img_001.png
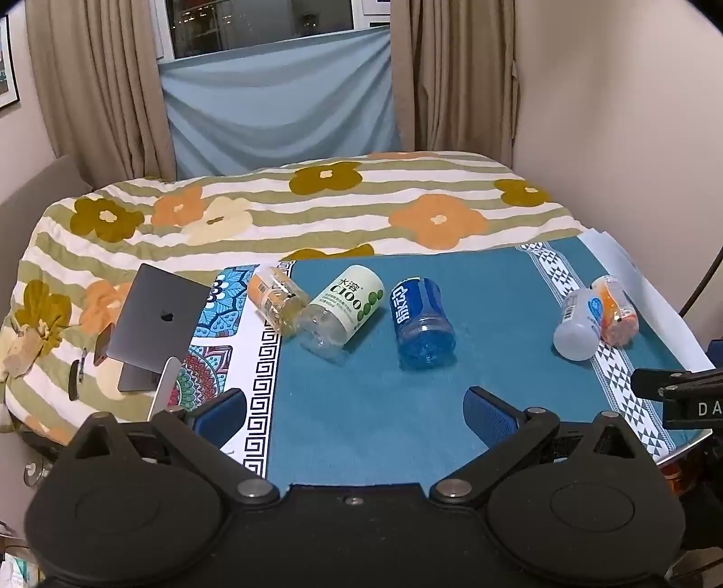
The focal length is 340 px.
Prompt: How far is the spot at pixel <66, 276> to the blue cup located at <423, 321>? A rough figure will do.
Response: 43in

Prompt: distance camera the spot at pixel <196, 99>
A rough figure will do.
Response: 48in

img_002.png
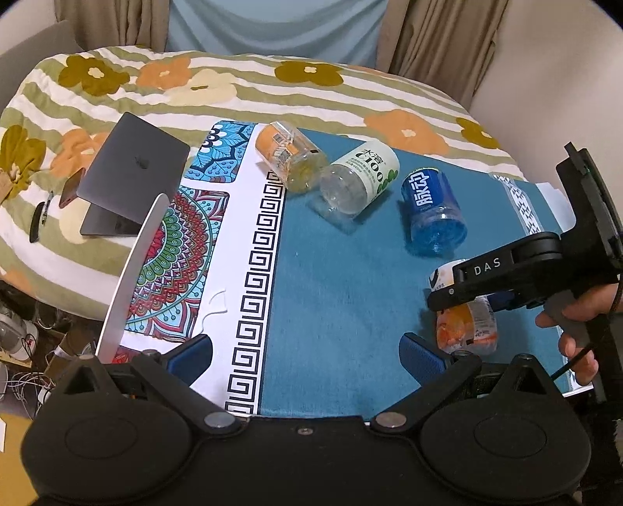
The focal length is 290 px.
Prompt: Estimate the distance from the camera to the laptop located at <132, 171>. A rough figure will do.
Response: 20in

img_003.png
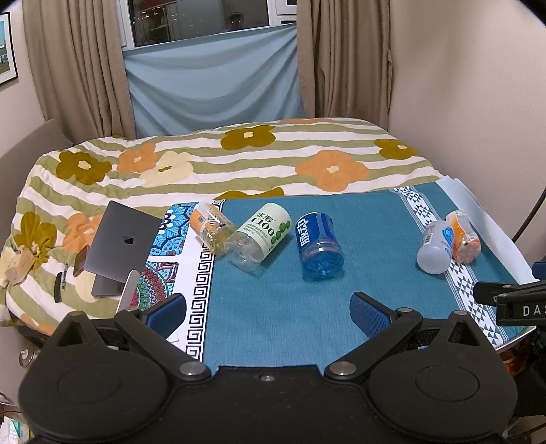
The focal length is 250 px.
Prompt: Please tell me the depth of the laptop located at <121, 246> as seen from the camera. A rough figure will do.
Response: 25in

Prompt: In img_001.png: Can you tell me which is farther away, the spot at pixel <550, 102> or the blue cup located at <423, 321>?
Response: the spot at pixel <550, 102>

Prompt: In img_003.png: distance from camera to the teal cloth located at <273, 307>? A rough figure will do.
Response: 14in

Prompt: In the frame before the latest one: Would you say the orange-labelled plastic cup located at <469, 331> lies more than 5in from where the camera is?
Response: yes

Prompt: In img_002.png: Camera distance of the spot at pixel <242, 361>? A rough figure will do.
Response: 9in

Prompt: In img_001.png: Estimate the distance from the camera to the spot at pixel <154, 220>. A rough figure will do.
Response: 43in

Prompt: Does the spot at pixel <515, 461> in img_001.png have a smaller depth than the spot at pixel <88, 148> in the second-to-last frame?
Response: yes

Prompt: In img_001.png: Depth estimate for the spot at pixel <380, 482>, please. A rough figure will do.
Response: 11in

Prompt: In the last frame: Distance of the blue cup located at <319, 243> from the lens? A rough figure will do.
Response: 14in

